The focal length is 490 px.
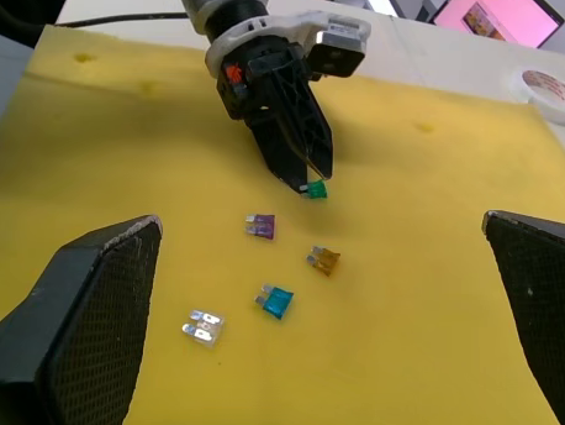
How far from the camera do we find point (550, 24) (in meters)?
0.907

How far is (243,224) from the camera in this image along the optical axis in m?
0.318

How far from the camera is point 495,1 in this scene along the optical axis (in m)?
1.010

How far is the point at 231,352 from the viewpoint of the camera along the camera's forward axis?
0.257 m

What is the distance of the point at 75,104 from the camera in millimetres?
352

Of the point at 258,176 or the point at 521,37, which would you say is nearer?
the point at 258,176

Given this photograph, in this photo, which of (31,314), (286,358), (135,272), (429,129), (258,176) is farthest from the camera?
(429,129)

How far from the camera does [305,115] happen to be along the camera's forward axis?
324mm

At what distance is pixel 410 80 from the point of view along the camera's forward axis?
54.9 cm

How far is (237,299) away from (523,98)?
1.598 feet

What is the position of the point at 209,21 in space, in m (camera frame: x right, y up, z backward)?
(-0.055, 0.143, -0.354)

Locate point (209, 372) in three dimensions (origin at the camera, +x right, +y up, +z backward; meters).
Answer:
(-0.037, -0.080, -0.246)

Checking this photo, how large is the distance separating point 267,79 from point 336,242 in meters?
0.120

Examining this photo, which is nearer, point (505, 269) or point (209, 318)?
point (505, 269)

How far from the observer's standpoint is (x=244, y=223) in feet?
1.045

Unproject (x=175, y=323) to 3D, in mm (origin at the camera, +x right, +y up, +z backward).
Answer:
(-56, -59, -259)

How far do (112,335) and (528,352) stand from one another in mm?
72

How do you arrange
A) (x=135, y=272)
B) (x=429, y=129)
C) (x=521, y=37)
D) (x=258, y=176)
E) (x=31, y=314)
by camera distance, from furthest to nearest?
(x=521, y=37) → (x=429, y=129) → (x=258, y=176) → (x=135, y=272) → (x=31, y=314)

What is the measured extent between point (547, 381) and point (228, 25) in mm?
320

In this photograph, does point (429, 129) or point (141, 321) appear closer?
point (141, 321)

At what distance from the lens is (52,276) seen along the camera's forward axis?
0.228ft

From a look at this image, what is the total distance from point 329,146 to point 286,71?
0.059 meters

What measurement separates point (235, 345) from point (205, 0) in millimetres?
243
